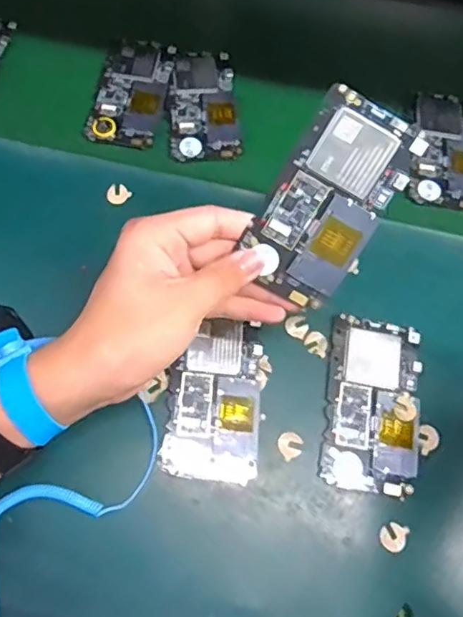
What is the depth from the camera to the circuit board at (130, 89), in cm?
54.1
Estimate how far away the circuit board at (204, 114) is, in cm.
54.0
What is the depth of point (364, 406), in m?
0.42
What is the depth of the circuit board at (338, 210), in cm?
34.8
